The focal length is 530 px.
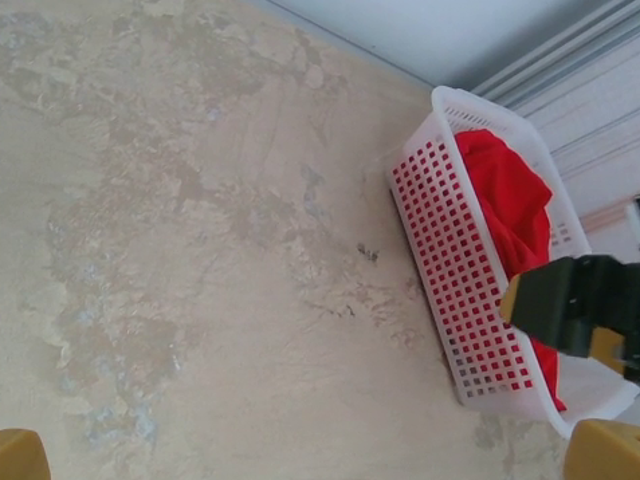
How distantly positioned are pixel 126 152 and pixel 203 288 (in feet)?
0.364

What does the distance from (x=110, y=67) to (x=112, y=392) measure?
0.779 ft

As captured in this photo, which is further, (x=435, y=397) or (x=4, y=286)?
(x=435, y=397)

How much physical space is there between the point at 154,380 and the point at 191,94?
9.37 inches

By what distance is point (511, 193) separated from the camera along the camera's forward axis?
1.984 feet

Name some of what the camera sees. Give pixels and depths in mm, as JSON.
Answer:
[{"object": "t-shirt", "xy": [510, 200], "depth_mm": 603}, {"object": "basket", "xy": [463, 274], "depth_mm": 505}]

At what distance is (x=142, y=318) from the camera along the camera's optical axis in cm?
32.6

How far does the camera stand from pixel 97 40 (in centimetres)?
38.6

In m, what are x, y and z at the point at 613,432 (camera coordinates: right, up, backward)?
(0.047, -0.031, -0.084)

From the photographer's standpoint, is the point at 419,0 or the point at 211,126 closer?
the point at 211,126

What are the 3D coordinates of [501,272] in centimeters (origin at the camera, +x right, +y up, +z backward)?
(15.9, -2.9, -46.7)

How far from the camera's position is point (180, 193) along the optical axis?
0.386 metres

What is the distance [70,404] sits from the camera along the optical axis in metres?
0.276

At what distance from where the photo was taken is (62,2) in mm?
378

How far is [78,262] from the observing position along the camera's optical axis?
0.310 meters

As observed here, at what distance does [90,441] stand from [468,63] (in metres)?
0.828

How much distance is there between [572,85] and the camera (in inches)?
30.94

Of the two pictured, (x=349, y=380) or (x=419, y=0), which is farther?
(x=419, y=0)
